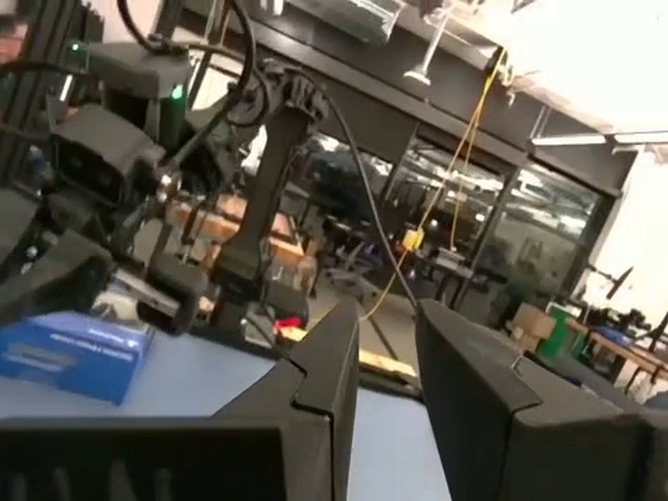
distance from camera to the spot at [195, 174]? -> roughly 40.5 cm
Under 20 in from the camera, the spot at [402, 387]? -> no
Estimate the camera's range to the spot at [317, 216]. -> roughly 422.0 cm
